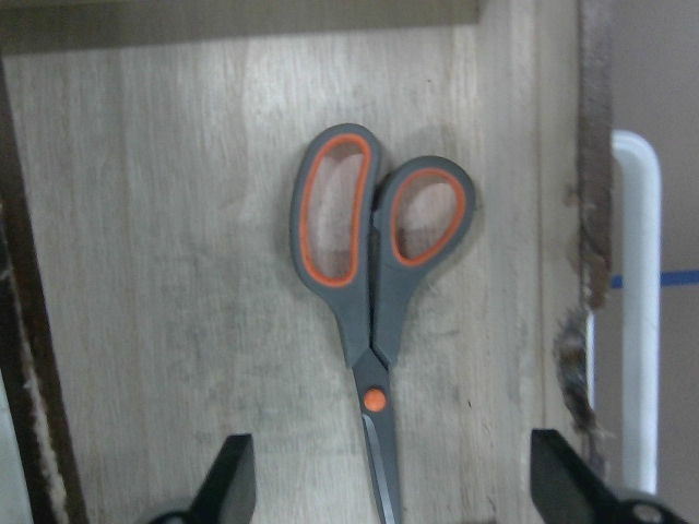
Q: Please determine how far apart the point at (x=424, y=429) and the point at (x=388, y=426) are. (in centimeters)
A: 1.8
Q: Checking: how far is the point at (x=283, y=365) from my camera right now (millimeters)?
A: 229
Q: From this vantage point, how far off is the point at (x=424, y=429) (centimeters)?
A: 23.6
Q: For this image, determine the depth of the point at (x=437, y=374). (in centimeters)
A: 23.3
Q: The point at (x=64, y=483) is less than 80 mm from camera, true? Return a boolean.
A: false
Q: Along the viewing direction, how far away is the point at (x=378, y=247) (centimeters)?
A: 21.8
